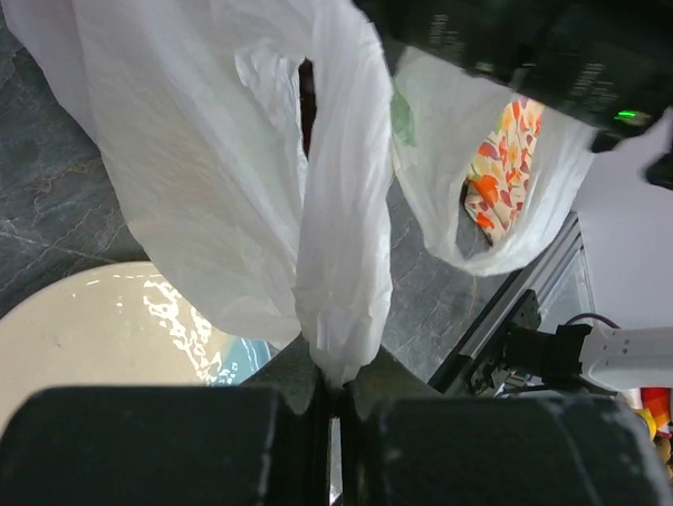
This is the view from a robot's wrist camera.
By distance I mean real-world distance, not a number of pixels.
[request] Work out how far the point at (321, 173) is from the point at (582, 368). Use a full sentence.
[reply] Going straight from the point at (321, 173) to the point at (582, 368) covers 54.1 centimetres.
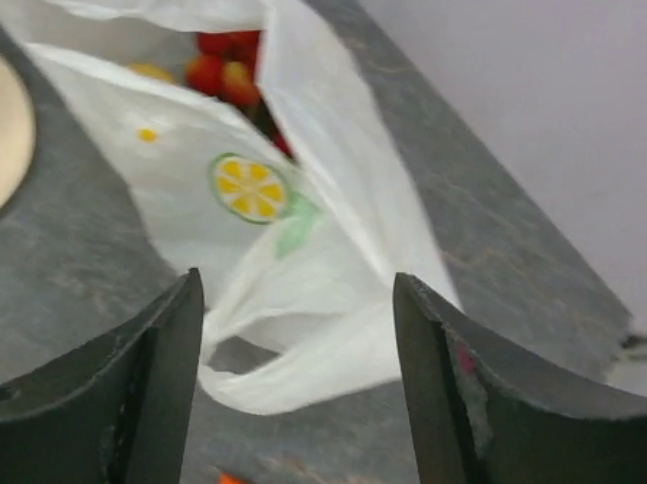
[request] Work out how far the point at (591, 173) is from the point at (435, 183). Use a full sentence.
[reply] Going straight from the point at (591, 173) to the point at (435, 183) covers 16.9 centimetres.
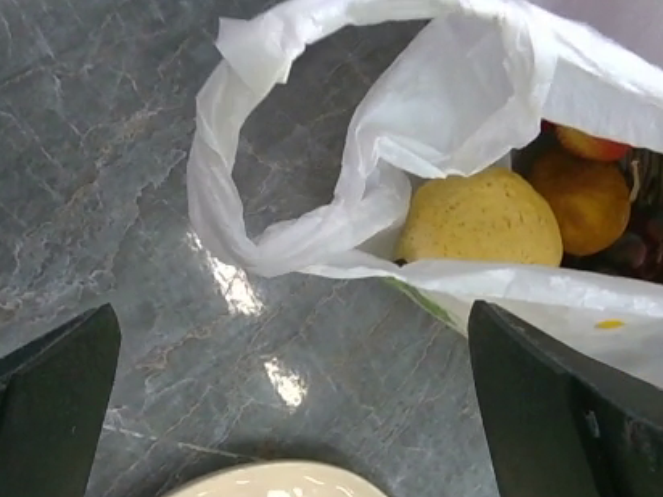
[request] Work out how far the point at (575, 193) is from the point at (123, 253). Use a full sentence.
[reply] Going straight from the point at (575, 193) to the point at (123, 253) covers 21.6 centimetres.
